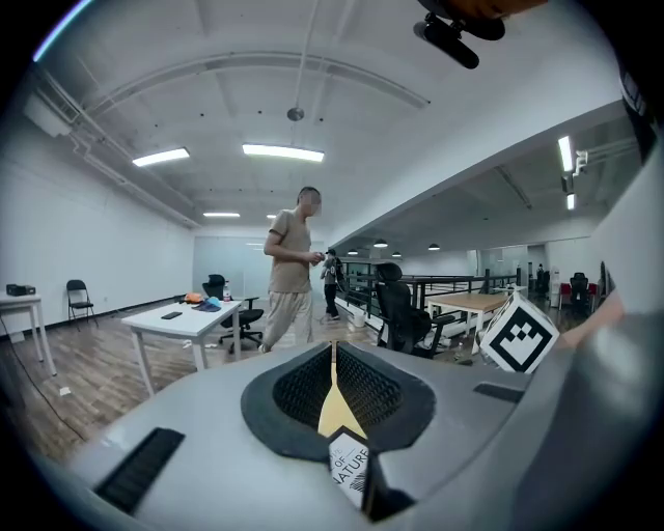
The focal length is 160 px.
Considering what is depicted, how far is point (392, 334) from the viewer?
1.21 m

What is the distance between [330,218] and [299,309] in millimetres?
5436

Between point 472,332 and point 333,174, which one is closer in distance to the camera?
point 472,332

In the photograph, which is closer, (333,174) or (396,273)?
(396,273)

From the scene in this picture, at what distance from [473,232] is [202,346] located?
26.597 feet

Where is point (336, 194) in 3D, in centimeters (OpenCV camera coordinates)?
(12.3, -245.6, 510.8)

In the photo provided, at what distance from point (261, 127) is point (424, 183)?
2.98 metres

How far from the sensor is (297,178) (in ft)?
13.48

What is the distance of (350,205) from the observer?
13.930ft

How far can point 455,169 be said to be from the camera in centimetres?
131.0

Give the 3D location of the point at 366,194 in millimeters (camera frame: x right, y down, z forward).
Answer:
(761, -1616, 3322)

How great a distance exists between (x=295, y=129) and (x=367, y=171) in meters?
1.79

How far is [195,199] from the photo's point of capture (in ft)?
14.44

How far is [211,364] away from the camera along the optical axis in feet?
4.53

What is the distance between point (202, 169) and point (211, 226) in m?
2.67

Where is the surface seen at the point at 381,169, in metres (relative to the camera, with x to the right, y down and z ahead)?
(0.943, -1.888, 2.718)

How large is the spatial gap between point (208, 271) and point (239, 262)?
1303 mm

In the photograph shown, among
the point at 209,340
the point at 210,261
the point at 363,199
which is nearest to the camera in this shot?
the point at 209,340

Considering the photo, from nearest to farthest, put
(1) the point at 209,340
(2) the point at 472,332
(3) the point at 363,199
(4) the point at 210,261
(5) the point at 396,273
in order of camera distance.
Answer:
1. (5) the point at 396,273
2. (1) the point at 209,340
3. (2) the point at 472,332
4. (3) the point at 363,199
5. (4) the point at 210,261

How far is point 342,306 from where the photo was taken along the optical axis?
4.58 metres

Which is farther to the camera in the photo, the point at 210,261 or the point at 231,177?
the point at 210,261

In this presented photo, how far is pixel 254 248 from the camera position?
5683mm

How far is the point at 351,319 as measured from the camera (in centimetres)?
354.5
